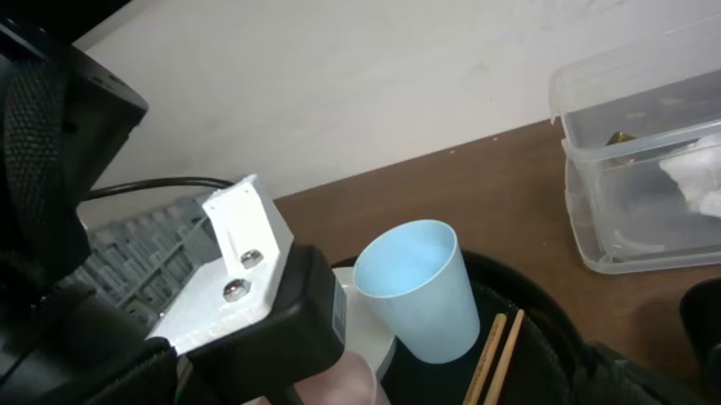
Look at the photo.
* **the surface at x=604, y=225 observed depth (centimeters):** 29
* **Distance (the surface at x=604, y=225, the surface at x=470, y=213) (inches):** 7
